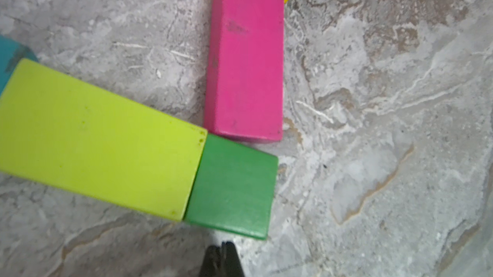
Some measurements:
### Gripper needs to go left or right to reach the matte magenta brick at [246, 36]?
Right

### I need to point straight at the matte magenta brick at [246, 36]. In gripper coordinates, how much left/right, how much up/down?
1.0 cm to the right and 6.4 cm up

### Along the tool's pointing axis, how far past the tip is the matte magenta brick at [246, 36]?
About 4.1 cm

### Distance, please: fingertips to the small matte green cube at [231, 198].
About 2.2 cm

